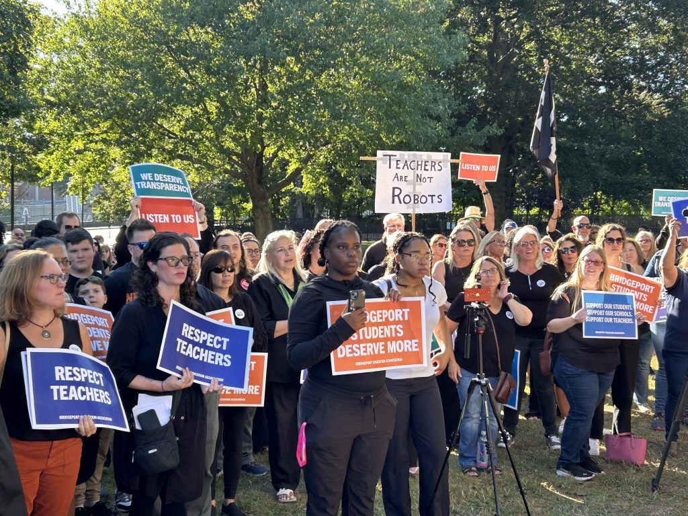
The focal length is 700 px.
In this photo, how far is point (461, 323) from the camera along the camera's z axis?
21.2 feet

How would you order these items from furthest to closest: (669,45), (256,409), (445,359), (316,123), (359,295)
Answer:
1. (669,45)
2. (316,123)
3. (256,409)
4. (445,359)
5. (359,295)

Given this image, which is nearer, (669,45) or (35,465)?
(35,465)

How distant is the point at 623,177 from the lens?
34844mm

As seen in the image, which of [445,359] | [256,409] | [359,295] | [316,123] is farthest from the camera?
[316,123]

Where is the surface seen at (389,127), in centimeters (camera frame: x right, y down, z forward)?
(169, -484, 2620)

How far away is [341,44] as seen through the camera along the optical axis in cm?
2489

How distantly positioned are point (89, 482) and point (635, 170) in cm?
3533

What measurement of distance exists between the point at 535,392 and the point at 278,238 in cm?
337

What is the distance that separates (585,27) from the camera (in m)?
34.8

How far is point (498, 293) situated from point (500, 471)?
1.70 meters

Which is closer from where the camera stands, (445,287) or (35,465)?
(35,465)

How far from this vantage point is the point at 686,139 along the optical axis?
111 ft

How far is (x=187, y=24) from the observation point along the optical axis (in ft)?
78.4

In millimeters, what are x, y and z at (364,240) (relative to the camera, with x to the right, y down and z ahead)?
(1072, -896, 36812)

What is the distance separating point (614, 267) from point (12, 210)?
26.8 metres

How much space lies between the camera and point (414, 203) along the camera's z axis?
32.9ft

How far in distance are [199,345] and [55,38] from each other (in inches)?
983

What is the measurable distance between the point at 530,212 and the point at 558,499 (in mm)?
34344

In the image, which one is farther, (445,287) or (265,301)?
(445,287)

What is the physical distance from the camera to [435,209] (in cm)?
1026

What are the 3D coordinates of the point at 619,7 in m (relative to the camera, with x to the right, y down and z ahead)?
(13.37, -12.16, 34.19)

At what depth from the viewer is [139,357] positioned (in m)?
3.94
